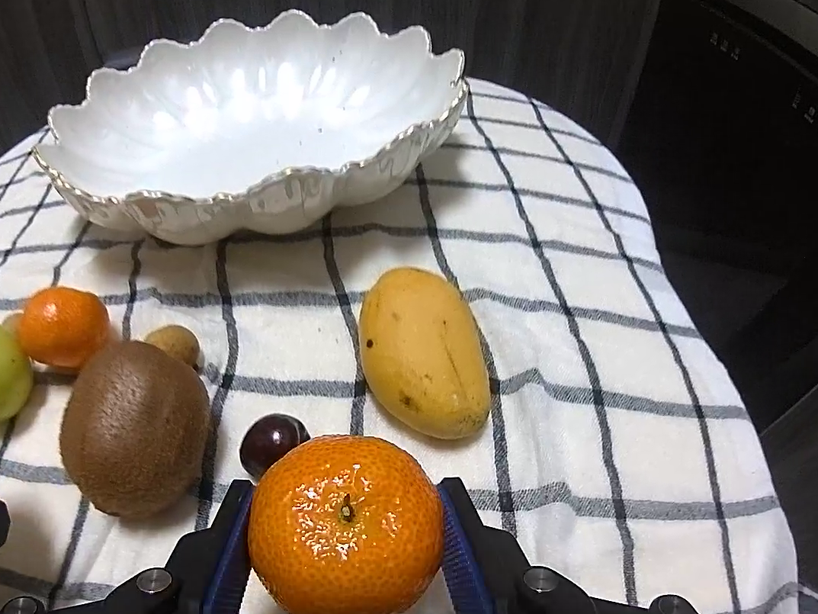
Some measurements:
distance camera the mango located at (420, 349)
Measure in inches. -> around 6.9in
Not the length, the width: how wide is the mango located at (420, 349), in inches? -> around 1.8in
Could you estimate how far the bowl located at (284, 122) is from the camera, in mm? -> around 330mm
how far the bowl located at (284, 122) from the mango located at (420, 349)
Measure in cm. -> around 25.2cm
